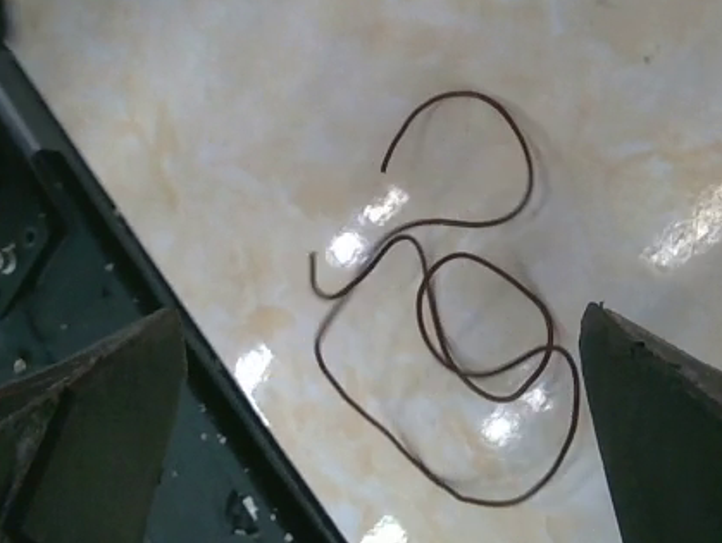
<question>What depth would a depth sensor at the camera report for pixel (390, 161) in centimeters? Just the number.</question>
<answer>23.9</answer>
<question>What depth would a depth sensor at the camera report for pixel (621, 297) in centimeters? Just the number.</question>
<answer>19.7</answer>
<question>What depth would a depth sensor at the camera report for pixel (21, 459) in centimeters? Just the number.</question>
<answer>8.6</answer>
